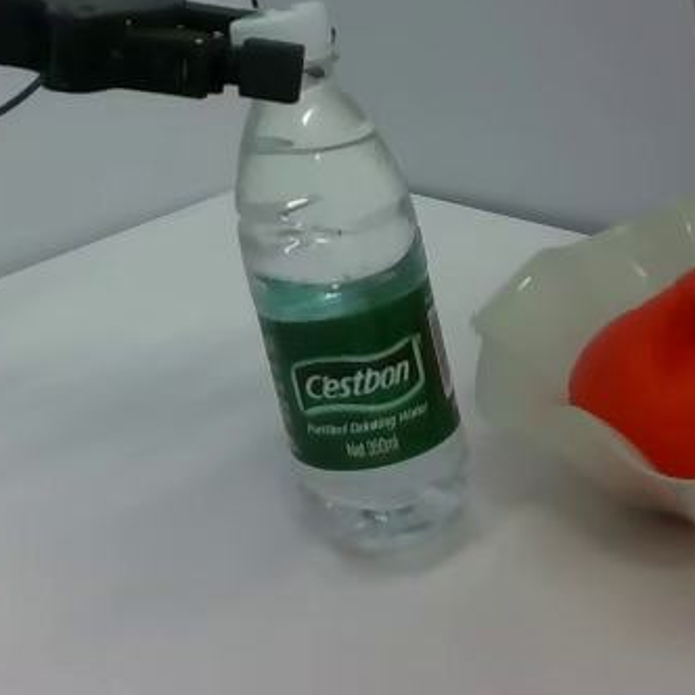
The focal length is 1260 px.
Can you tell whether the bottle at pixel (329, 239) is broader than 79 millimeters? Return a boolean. false
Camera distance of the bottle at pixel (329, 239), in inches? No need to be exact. 16 inches from the camera.
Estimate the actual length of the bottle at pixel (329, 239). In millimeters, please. 191 millimeters or so.
